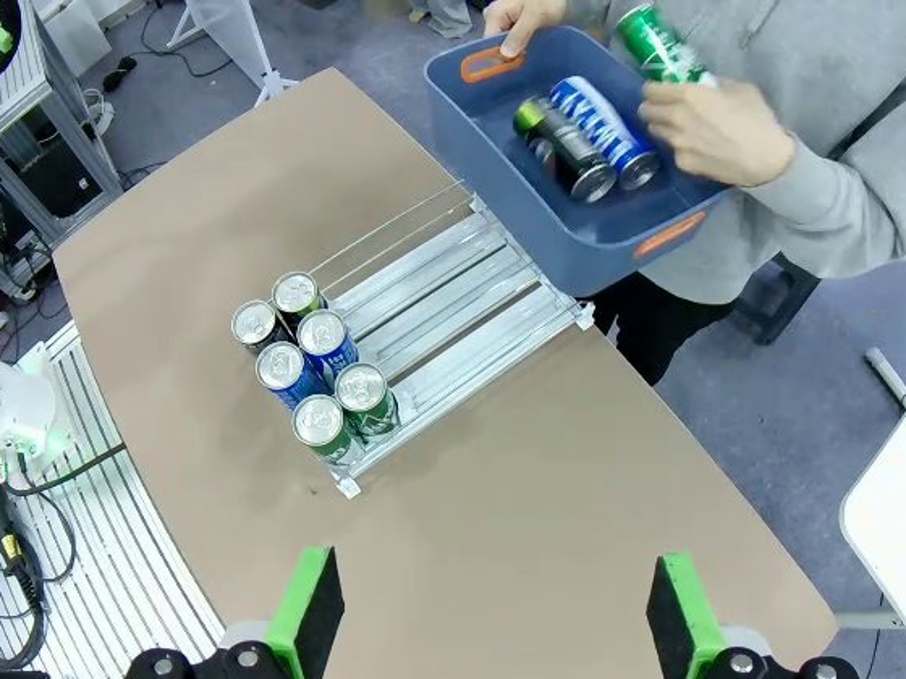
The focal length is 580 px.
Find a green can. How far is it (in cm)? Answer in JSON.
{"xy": [366, 396], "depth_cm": 56.1}
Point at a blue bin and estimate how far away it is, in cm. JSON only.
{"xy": [586, 246], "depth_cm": 46.2}
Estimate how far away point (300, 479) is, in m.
0.675
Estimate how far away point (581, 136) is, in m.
0.518
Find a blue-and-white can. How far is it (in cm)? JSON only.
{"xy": [633, 157], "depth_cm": 51.1}
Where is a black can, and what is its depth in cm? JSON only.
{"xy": [557, 141], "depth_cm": 52.4}
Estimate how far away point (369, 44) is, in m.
2.033
